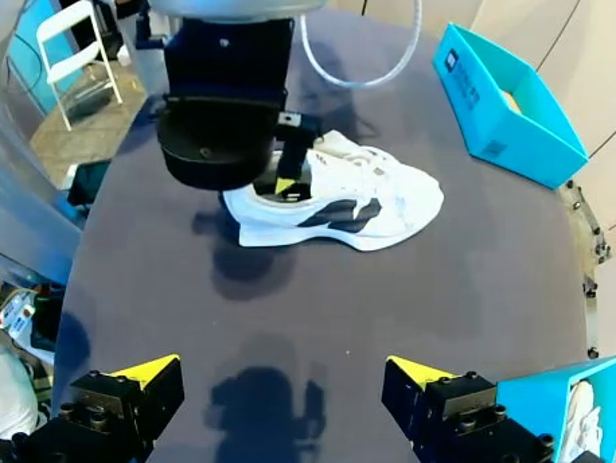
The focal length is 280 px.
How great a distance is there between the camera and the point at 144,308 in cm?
30.1

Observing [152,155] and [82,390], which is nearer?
[82,390]

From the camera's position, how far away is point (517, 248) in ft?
1.344

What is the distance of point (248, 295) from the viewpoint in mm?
327

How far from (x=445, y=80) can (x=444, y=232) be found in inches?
16.99

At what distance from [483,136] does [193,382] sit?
607 mm

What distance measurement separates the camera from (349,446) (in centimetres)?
26.2

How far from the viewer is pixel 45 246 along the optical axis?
489 millimetres

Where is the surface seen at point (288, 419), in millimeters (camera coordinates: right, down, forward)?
(-19, 212, 270)

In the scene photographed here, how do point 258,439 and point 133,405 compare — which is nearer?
point 133,405

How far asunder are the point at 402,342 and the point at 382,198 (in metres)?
0.179

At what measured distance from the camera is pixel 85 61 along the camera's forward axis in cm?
107.6

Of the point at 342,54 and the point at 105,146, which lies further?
the point at 105,146

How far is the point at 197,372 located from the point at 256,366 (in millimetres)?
71

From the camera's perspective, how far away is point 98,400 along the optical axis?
0.055 meters

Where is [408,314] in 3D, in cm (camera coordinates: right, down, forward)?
(13.1, 10.4, 33.9)

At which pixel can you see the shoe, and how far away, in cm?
[347,207], 31.0 cm

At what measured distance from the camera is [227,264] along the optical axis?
0.340m
